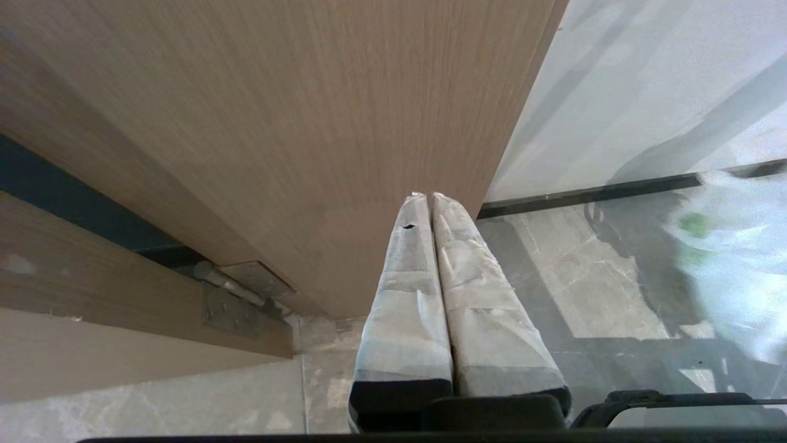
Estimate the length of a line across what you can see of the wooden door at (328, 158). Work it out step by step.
Actual span ≈ 23.9 cm
Opposite edges: (45, 158), (499, 158)
Span in the image = 499 − 45 = 454 px
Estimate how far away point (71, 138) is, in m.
0.181
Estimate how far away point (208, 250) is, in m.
0.342
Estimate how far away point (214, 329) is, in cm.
39.8
